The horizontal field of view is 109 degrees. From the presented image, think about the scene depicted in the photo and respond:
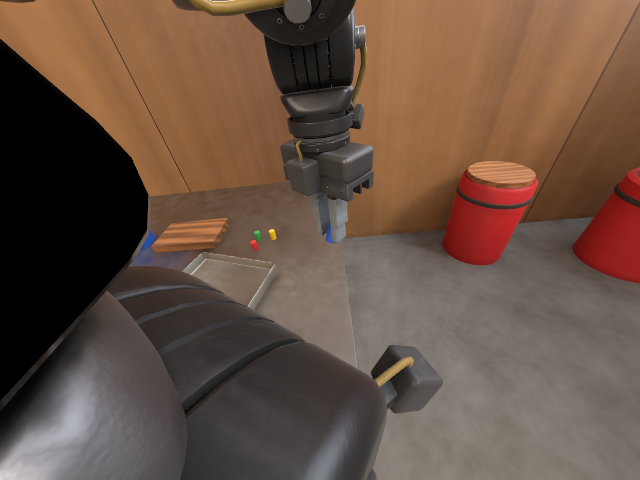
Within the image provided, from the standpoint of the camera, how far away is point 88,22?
1.18 meters

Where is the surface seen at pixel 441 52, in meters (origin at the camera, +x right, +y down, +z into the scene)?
(0.668, -1.031, 1.255)

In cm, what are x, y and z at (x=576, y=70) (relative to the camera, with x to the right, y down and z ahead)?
(146.4, -96.7, 130.3)

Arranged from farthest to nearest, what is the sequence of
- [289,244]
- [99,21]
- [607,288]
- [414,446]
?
1. [607,288]
2. [99,21]
3. [414,446]
4. [289,244]

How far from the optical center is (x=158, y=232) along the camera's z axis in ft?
3.17

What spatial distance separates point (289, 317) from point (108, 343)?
58.6cm

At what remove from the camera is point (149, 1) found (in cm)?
113.6

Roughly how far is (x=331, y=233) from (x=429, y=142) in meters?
1.57

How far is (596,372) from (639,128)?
161.8 centimetres

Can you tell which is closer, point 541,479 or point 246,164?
point 541,479

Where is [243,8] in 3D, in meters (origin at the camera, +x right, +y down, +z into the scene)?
(-0.042, -0.127, 0.125)

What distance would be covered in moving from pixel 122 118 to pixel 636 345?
3.16 m

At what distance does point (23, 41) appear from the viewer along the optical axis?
4.042 ft

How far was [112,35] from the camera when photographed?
3.989ft

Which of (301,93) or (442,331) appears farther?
(442,331)

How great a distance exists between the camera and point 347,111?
23.9 cm

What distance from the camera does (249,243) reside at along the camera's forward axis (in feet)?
2.74

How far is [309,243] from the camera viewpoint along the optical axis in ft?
2.61

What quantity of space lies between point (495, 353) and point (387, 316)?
55.8 centimetres

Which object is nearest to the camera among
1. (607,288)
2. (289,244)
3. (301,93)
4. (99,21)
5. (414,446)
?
(301,93)

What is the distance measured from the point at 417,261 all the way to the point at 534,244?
0.91 metres

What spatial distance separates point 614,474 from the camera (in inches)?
32.76

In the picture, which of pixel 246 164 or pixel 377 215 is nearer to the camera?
pixel 246 164
